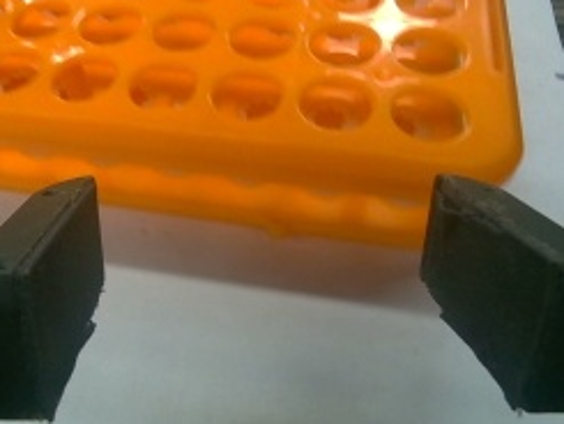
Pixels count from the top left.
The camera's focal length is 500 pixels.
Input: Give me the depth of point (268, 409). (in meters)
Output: 0.137 meters
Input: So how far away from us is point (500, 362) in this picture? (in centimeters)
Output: 8.4 centimeters
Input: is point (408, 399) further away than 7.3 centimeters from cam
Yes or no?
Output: Yes
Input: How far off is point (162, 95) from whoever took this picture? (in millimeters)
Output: 132 millimeters
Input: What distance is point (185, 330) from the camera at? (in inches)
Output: 5.8 inches
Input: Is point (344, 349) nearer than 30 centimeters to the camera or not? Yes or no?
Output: Yes
